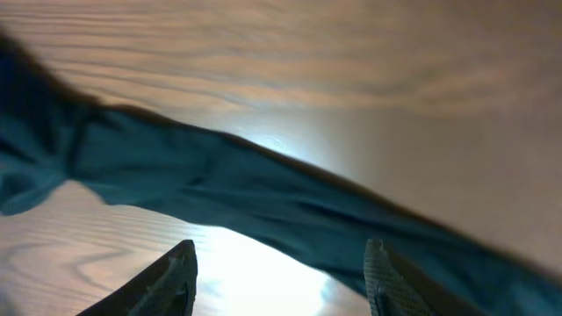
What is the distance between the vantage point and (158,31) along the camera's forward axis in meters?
0.270

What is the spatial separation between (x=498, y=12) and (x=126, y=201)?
0.392 metres

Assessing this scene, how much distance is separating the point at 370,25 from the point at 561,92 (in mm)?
165

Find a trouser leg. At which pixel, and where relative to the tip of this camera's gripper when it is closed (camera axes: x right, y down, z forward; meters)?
[262,202], offset (-0.016, 0.014, 0.210)

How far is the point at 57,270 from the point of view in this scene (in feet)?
1.283

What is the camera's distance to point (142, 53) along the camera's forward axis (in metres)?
0.279

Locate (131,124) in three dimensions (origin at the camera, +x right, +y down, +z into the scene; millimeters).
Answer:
(-155, -34, 300)

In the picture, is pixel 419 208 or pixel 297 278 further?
pixel 297 278

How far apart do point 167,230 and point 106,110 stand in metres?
0.152

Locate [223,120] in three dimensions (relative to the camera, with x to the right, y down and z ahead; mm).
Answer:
(-55, -36, 287)

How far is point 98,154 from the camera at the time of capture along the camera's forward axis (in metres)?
0.303

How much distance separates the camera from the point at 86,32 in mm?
282

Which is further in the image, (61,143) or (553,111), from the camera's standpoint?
(61,143)

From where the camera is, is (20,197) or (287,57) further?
(20,197)

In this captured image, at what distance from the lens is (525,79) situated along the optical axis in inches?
9.19

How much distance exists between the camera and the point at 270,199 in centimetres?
30.3

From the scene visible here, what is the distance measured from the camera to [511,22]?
0.732ft

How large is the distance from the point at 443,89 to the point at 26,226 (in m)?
0.518
